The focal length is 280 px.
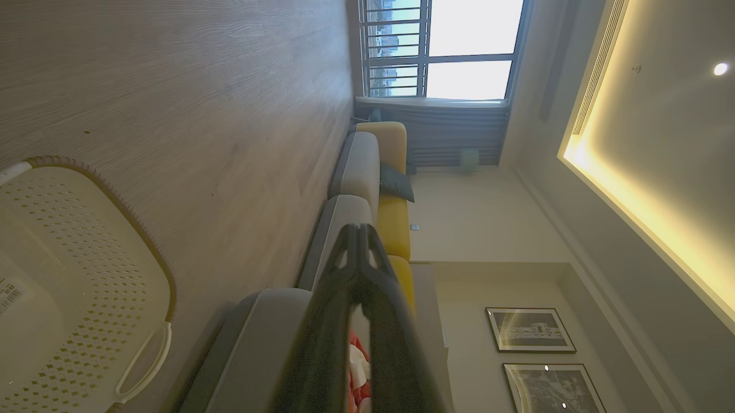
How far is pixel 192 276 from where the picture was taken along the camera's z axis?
0.70 m

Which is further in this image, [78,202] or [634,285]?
[634,285]

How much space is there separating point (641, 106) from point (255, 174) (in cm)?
360.4

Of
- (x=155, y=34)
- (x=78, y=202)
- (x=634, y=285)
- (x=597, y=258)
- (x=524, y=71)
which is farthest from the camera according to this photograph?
(x=524, y=71)

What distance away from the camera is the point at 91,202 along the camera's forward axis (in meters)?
0.34

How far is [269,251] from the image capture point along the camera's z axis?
114.8cm

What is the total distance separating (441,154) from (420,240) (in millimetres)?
1810

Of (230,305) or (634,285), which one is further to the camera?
(634,285)

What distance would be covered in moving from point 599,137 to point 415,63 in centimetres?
252.6

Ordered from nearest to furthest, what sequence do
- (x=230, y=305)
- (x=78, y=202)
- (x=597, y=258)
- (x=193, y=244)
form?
(x=78, y=202) < (x=193, y=244) < (x=230, y=305) < (x=597, y=258)

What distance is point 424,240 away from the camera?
304.5 centimetres

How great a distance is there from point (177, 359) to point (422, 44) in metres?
4.36

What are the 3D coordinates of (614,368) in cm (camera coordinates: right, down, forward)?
(212.5, 146.0, 225.6)

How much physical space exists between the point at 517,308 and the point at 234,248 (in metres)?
2.95

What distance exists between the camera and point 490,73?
14.111 ft

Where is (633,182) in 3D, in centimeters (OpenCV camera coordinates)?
(270.9, -15.0, 271.7)

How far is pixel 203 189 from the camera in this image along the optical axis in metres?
0.75

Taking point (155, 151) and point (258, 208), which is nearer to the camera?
point (155, 151)

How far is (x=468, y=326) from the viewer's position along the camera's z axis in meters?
2.69

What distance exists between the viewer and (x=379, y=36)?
3792 millimetres

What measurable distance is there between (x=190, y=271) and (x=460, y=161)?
4.19 m

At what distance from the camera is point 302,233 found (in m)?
1.60

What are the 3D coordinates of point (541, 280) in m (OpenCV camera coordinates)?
(1.930, 0.906, 3.014)
